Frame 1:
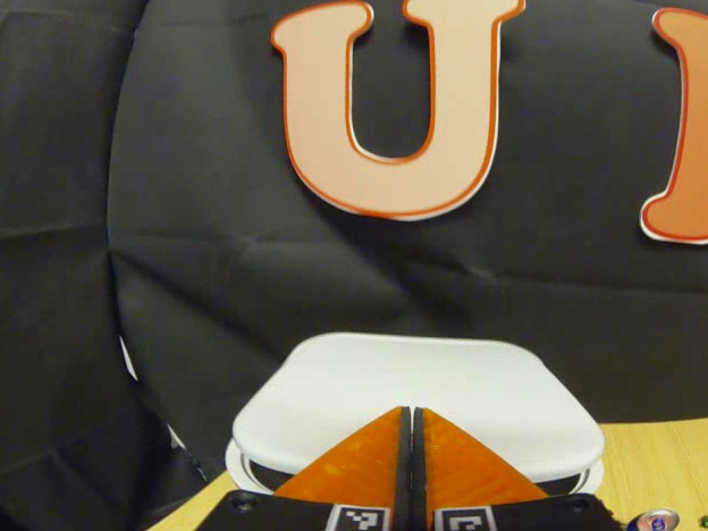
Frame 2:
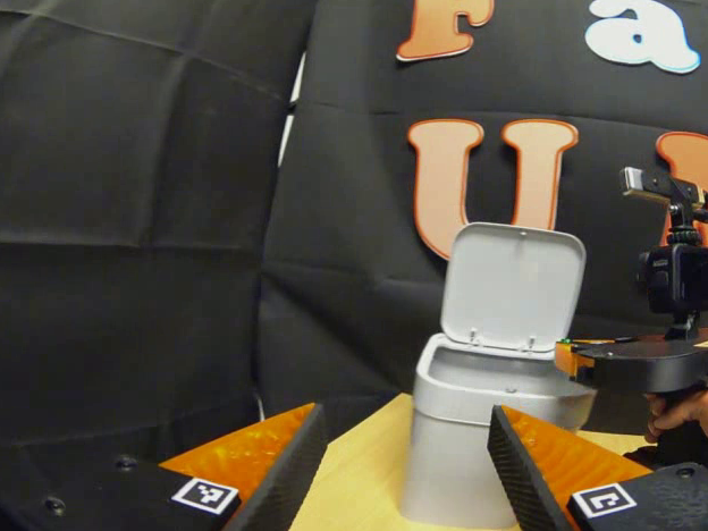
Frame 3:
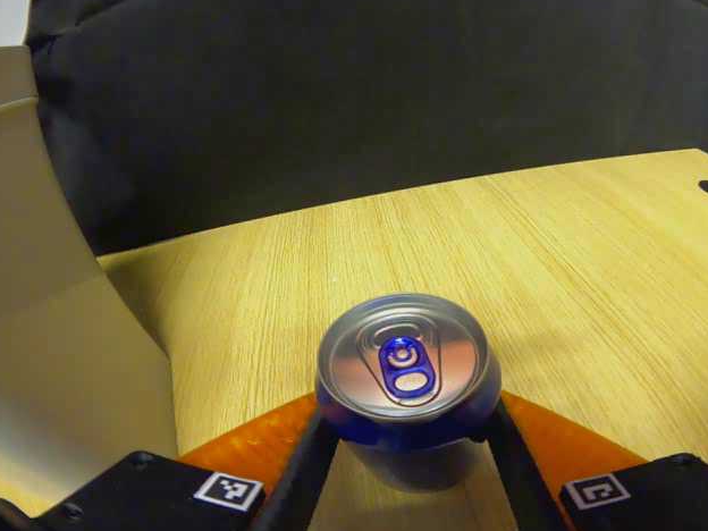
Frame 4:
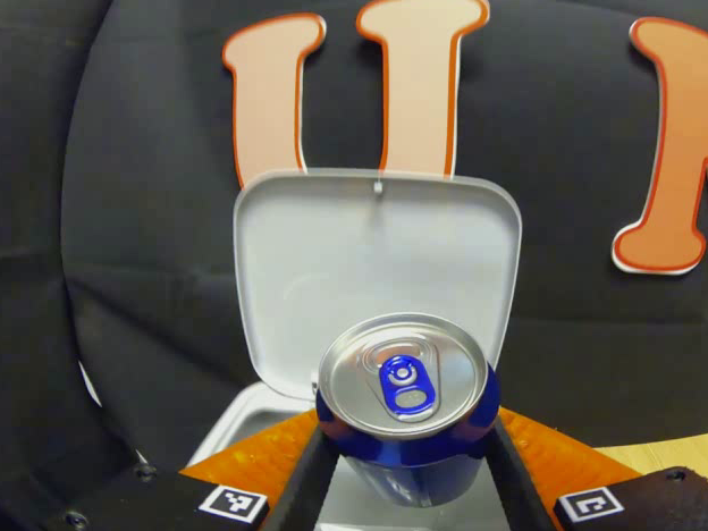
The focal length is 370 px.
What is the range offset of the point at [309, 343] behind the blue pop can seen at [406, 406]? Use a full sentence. The distance from the camera to the point at [309, 343] exceeds that to the blue pop can seen at [406, 406] by 19.0 centimeters.
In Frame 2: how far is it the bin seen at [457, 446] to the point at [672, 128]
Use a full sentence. The straight-line distance between the bin seen at [457, 446] and the point at [672, 128] is 72.2 centimeters.
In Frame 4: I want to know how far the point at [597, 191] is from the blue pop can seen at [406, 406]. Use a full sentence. The point at [597, 191] and the blue pop can seen at [406, 406] sit about 29.8 centimeters from each other.
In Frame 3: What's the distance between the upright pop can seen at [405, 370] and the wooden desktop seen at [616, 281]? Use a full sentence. The vector from the upright pop can seen at [405, 370] to the wooden desktop seen at [616, 281] has a length of 26.1 centimeters.
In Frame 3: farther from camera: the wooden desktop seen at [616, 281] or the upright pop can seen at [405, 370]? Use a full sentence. Checking the wooden desktop seen at [616, 281] against the upright pop can seen at [405, 370], the farther from the camera turns out to be the wooden desktop.
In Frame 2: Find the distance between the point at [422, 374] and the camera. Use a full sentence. Relative to the camera, the point at [422, 374] sits at a depth of 41.7 centimeters.
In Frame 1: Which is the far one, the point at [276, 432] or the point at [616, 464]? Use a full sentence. Given the point at [276, 432] and the point at [616, 464], the farther one from the lens is the point at [616, 464].
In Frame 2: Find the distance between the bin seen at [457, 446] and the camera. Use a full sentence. The range from the camera to the bin seen at [457, 446] is 39.1 centimeters.
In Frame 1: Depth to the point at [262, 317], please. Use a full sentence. By my estimate, the point at [262, 317] is 59.8 centimeters from the camera.
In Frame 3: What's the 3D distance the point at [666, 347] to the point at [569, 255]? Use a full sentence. The segment joining the point at [666, 347] and the point at [569, 255] has a length of 13.9 centimeters.
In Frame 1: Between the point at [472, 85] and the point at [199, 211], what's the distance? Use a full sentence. A straight line from the point at [472, 85] to the point at [199, 211] would be 46.8 centimeters long.
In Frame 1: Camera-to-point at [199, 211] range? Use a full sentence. The distance from the camera to the point at [199, 211] is 56.6 centimeters.
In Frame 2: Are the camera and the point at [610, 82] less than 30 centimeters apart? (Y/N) N
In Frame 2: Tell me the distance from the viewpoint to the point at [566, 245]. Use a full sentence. From the lens, the point at [566, 245] is about 50.0 centimeters away.
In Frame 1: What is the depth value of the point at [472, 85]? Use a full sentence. The point at [472, 85] appears at a camera distance of 35.4 centimeters.
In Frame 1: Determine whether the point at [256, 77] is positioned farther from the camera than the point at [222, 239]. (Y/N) N
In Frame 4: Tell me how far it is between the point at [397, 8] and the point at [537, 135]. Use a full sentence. The segment joining the point at [397, 8] and the point at [537, 135] has a length of 20.0 centimeters.
